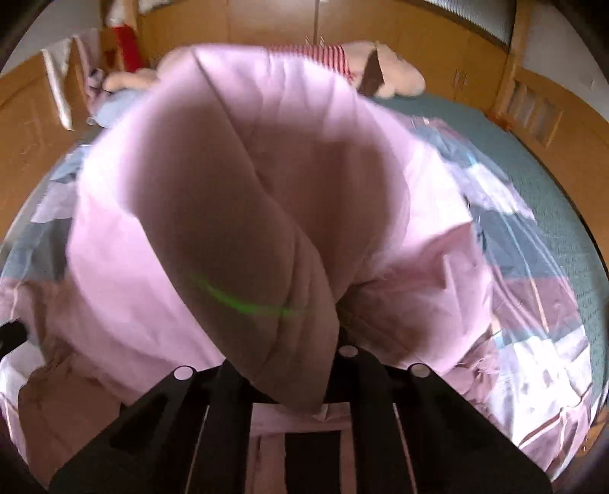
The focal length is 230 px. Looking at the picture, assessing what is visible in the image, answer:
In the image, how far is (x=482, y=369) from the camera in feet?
0.622

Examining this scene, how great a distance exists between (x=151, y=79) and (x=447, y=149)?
3.224 feet

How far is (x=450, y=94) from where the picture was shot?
31.89 inches

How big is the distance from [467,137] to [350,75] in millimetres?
444

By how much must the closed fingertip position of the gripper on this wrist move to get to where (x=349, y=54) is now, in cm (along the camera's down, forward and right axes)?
(-70.4, 46.5, 16.2)

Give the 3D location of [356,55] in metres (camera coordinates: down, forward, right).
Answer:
(-0.663, 0.589, 0.188)

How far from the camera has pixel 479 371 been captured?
190 mm

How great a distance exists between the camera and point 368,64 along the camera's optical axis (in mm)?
585

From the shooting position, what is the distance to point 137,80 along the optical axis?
0.515m

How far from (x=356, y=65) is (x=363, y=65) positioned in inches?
0.97

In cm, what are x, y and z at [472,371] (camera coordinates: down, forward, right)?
(14.7, 19.1, 20.0)

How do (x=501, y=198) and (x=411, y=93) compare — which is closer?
(x=501, y=198)

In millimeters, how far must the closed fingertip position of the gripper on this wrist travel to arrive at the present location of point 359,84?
779

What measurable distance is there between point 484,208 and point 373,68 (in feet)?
1.911

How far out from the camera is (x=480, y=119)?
2.494 ft

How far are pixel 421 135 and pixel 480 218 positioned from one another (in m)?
0.291

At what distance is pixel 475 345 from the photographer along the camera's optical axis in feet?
0.677

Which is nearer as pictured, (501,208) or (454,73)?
(501,208)

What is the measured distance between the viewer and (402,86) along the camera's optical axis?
61.6 cm

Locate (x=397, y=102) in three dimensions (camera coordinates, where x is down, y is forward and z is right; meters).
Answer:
(-0.502, 0.652, 0.331)

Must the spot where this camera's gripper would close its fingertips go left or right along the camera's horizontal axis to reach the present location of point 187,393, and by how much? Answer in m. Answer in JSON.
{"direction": "left", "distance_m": 0.038}

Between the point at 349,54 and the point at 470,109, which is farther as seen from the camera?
the point at 470,109

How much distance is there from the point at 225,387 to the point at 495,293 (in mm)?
345

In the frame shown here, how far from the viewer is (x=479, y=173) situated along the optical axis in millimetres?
417

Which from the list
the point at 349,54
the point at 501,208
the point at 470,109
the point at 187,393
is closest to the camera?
the point at 187,393

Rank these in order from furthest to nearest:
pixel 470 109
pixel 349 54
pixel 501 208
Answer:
pixel 470 109 → pixel 349 54 → pixel 501 208
